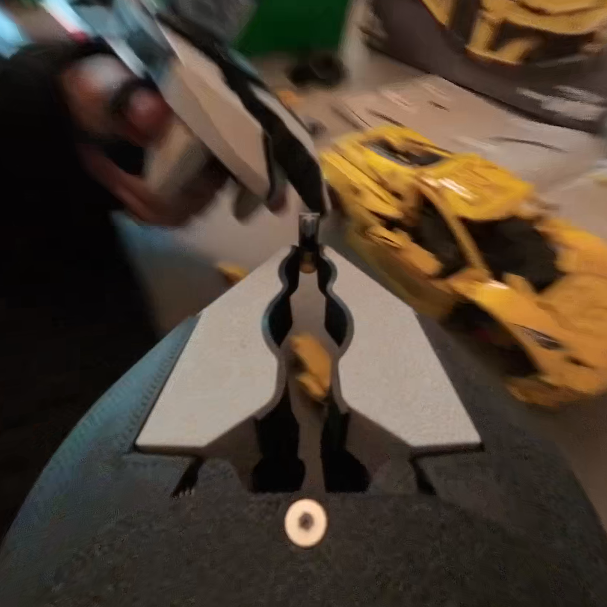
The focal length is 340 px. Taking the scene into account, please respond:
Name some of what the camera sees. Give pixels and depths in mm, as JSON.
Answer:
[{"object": "green box", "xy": [301, 8], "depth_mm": 477}, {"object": "partly built yellow lego car", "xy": [479, 265], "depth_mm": 207}]

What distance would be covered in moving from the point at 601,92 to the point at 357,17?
0.493 m

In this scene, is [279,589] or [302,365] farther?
[302,365]

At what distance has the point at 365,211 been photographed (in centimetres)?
24.9

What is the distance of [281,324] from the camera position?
0.106 meters

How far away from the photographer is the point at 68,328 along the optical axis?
0.672 ft

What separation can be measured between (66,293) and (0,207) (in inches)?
3.20

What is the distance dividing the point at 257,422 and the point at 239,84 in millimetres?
185

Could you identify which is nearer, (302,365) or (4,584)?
(4,584)

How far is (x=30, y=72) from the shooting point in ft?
0.651

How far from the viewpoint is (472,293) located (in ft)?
0.670

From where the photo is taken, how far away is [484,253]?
22.5 cm

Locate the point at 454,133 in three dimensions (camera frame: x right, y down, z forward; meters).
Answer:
(0.178, -0.200, 0.389)

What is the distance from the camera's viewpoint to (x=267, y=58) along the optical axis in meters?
0.513

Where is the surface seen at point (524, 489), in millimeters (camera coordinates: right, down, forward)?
(37, 31, 58)

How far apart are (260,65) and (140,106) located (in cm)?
43.3

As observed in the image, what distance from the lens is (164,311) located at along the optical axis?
23.9 centimetres
